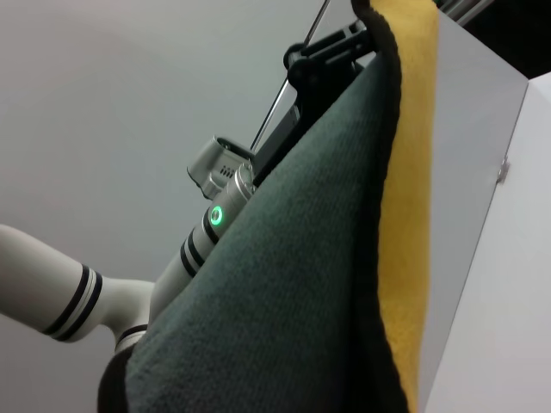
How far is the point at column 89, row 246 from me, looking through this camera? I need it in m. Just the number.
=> 0.615
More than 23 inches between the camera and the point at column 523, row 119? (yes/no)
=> Yes
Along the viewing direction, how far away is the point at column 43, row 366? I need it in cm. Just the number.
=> 57.9
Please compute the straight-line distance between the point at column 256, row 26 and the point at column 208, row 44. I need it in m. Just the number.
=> 0.083
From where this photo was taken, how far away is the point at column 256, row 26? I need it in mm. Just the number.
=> 764
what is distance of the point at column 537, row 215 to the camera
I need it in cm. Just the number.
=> 81.8
